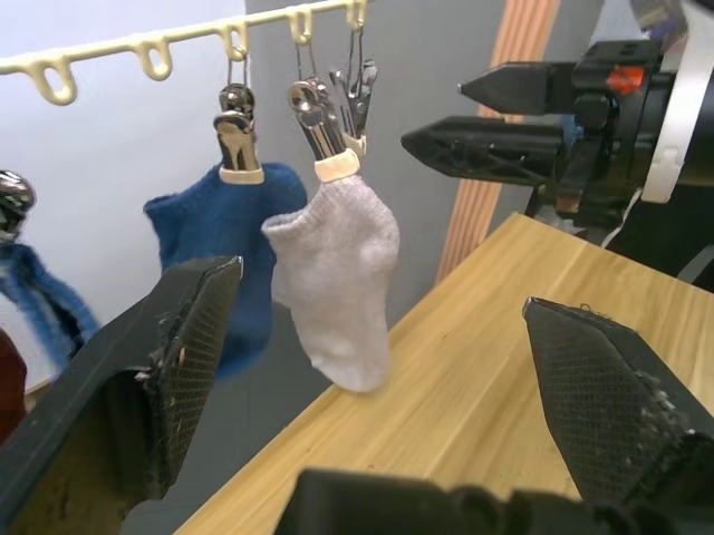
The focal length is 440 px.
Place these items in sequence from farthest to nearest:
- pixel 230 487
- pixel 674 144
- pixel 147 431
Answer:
pixel 230 487, pixel 674 144, pixel 147 431

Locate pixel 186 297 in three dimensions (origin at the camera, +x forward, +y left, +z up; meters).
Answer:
(0.073, 0.028, -0.005)

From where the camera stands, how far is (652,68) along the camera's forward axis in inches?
5.81

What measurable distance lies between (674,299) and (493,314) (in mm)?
196

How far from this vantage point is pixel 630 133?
15.4 centimetres

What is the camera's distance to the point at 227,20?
0.542ft

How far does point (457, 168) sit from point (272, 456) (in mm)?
234

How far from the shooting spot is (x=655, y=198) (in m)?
0.161

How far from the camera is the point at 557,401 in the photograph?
0.288 feet

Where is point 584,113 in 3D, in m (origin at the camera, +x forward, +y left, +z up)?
(0.158, -0.085, 0.056)

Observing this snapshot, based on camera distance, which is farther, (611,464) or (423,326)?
(423,326)

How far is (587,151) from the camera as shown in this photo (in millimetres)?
161

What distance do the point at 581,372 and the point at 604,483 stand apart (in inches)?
0.74

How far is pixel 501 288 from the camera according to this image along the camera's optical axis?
45.2 centimetres

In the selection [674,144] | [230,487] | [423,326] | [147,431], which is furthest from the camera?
[423,326]

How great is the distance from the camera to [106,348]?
0.206 feet

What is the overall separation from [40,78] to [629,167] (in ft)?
0.673

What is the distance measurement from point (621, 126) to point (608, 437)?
12.6 centimetres

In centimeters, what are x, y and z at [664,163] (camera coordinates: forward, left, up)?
(15.1, -11.0, 3.6)

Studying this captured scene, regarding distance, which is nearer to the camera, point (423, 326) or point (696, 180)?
point (696, 180)

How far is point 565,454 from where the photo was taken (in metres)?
0.083

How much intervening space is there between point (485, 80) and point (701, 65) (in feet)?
0.344

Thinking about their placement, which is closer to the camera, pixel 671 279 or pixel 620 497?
pixel 620 497
